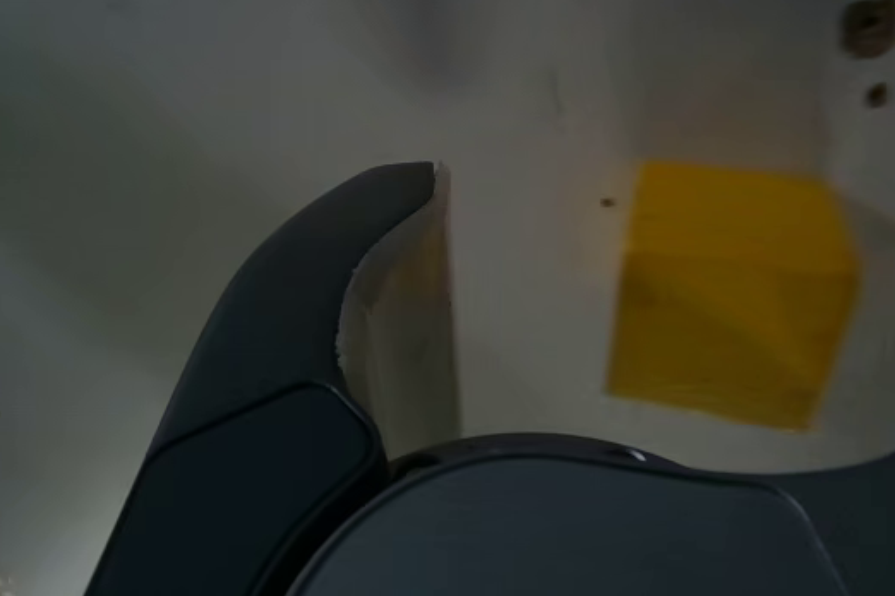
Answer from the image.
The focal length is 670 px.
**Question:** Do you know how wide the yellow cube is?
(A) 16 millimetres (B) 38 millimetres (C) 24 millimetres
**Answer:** (B) 38 millimetres

